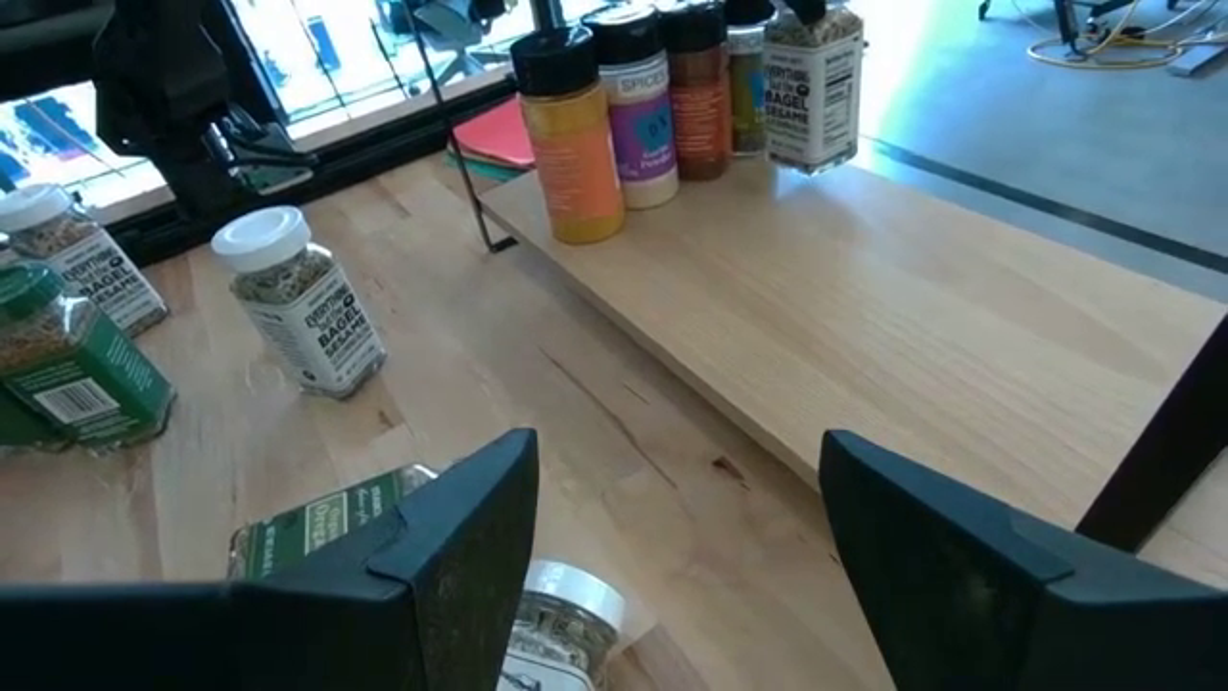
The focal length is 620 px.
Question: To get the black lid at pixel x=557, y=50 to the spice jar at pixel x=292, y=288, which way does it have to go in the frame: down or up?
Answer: down

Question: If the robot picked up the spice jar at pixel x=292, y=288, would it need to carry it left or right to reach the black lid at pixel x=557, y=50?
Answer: right

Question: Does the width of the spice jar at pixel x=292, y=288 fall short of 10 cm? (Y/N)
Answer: Y

